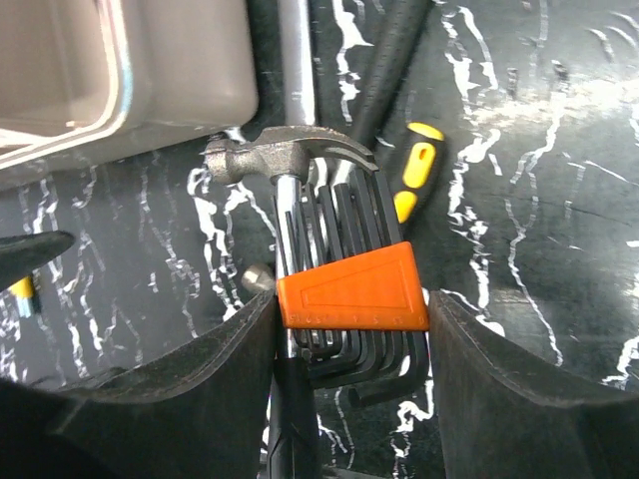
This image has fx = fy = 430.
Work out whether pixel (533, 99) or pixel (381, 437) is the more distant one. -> pixel (381, 437)
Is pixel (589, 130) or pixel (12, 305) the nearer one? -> pixel (589, 130)
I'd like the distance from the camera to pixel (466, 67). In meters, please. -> 0.214 meters
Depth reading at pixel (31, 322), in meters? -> 0.471 meters
